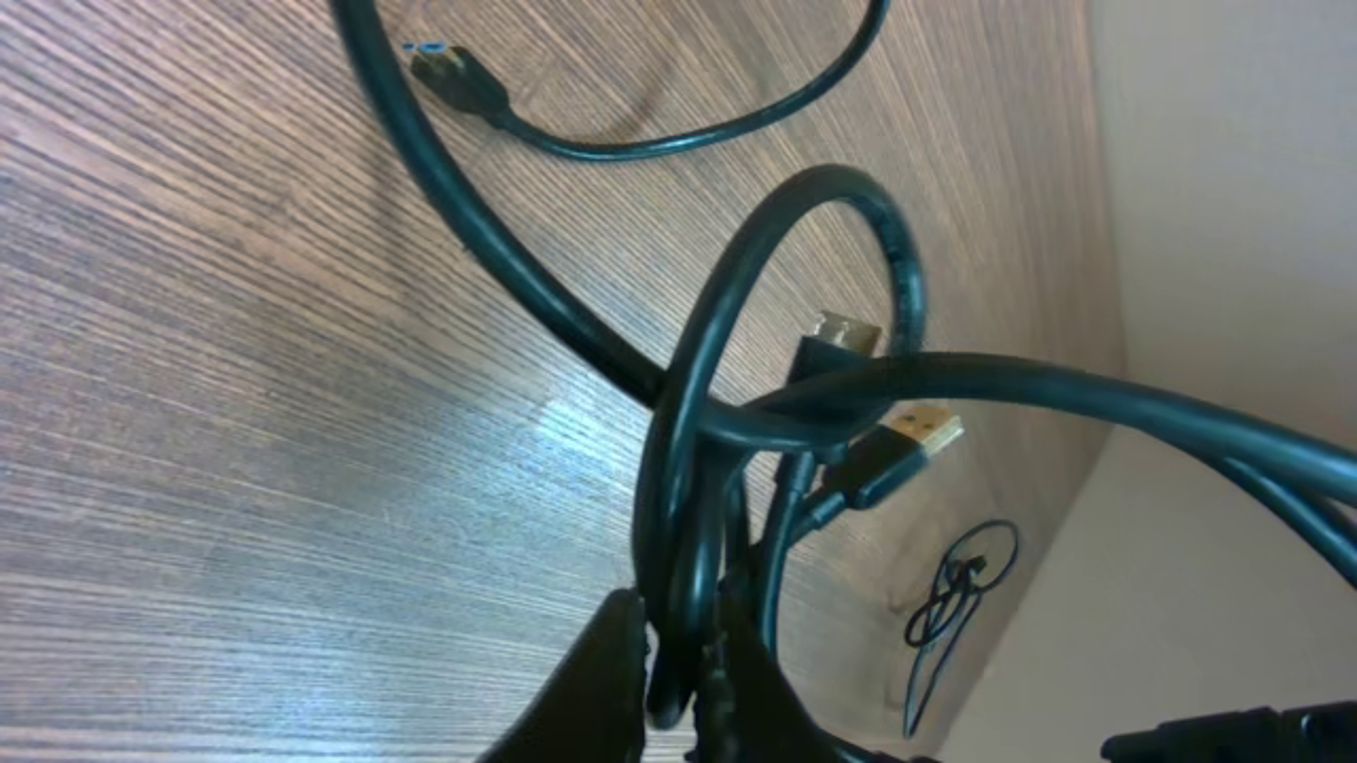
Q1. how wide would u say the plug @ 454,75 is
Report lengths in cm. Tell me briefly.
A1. Width-wise, the plug @ 454,75 comes in at 1.4 centimetres.

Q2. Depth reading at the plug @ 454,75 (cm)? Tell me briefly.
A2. The distance from the camera to the plug @ 454,75 is 17.9 centimetres.

